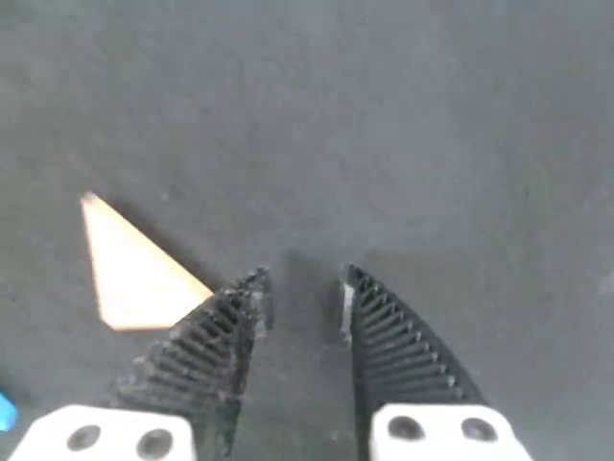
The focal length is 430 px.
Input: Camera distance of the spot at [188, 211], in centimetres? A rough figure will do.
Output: 13 centimetres
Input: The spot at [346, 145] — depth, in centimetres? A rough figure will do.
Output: 13 centimetres
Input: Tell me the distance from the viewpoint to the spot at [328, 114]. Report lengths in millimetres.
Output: 129 millimetres
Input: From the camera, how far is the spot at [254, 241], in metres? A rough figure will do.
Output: 0.14 metres
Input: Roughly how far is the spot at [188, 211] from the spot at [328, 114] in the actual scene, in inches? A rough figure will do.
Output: 2 inches
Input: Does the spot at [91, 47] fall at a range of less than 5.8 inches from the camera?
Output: yep
